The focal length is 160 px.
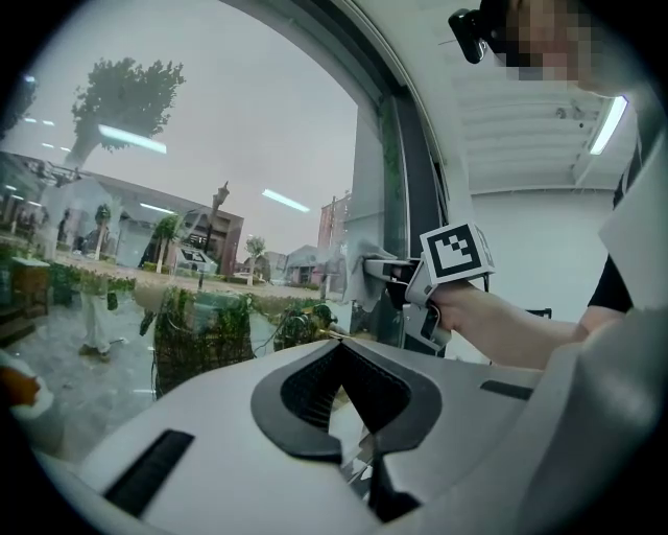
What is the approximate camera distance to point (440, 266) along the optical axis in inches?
6.53

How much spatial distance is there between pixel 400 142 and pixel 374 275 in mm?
799

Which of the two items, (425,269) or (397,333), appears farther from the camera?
(397,333)

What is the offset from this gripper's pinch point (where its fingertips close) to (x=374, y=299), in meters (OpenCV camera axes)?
(0.066, 0.017, 0.189)

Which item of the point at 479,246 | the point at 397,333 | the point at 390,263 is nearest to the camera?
the point at 479,246

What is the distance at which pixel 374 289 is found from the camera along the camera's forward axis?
297 mm

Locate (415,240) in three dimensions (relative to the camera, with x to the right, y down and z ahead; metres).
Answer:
(0.308, -0.088, 0.570)

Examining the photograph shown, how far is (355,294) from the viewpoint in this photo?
28.9 cm

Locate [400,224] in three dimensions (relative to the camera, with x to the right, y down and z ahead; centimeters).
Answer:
(26.0, -16.1, 60.5)

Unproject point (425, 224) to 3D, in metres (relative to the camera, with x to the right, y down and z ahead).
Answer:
(0.348, -0.155, 0.560)

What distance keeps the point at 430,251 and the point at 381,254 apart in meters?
0.122

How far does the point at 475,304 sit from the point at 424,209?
526 millimetres

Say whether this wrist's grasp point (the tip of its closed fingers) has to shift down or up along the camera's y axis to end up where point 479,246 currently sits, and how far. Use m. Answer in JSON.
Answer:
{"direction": "up", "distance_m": 0.073}

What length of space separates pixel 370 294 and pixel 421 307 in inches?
4.35

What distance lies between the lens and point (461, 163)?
122.0cm

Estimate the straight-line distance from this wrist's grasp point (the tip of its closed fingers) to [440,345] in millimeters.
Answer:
178

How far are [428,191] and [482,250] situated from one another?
0.561m

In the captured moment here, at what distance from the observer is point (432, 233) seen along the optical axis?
176 mm

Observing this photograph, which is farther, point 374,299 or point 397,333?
point 397,333

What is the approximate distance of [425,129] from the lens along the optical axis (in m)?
0.653

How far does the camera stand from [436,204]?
21.50 inches

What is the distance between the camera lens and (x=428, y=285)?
178mm

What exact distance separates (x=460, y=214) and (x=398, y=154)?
3.313 feet

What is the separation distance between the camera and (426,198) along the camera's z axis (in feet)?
1.869

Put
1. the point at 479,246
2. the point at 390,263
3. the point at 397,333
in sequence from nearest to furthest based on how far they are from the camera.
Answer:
the point at 479,246, the point at 390,263, the point at 397,333
